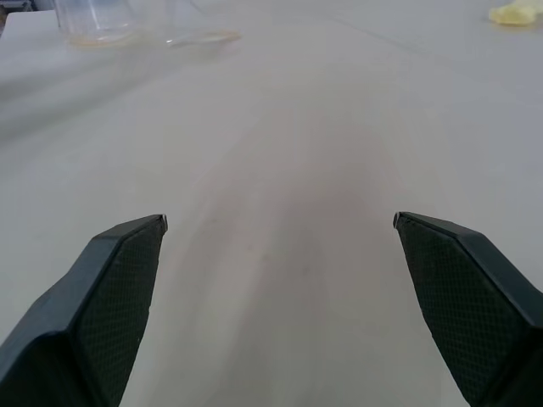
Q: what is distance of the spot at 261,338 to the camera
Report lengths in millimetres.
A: Close to 125 mm.
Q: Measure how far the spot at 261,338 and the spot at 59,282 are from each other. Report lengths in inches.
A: Somewhere around 3.2 in.
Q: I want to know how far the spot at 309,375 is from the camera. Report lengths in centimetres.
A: 10.9 cm.
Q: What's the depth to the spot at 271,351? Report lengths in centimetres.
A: I'd say 12.1 cm.
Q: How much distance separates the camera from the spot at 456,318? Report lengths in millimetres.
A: 71 mm or so.
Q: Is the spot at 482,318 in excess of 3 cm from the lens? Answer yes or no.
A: yes
